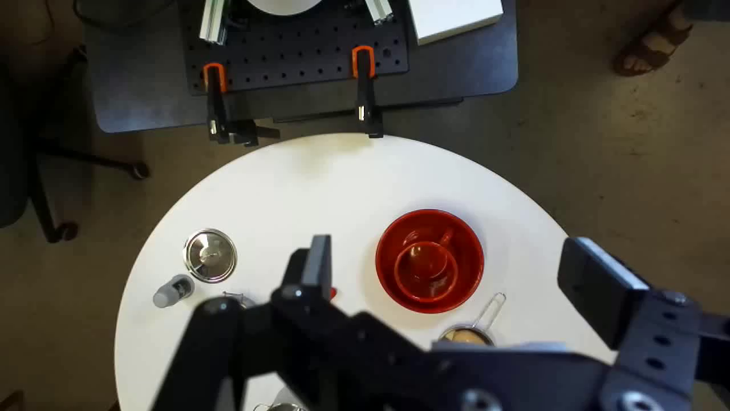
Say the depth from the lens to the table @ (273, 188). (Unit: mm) 714 millimeters
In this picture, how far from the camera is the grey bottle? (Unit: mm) 717 millimeters
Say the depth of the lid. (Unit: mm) 748 millimeters
